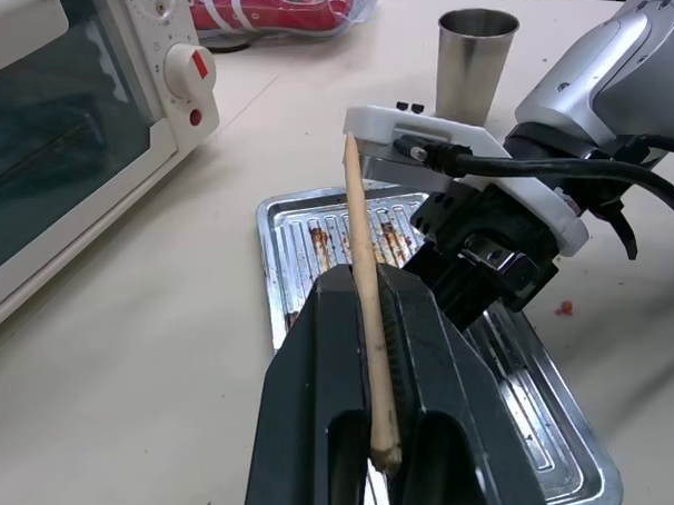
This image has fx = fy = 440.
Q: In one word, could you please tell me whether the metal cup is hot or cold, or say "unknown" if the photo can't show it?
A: Unknown
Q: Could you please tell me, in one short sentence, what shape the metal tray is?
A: The metal tray is rectangular with rounded corners.
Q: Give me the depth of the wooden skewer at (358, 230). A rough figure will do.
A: 4 in.
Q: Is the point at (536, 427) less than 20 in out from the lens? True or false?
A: True.
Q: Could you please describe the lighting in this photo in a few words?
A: Bright, fairly even lighting
